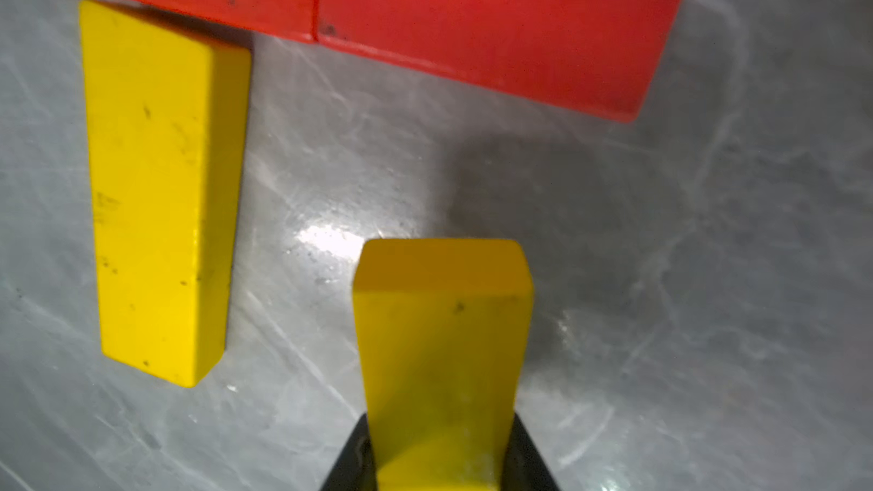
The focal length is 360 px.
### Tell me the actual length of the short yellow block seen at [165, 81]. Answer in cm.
9.1

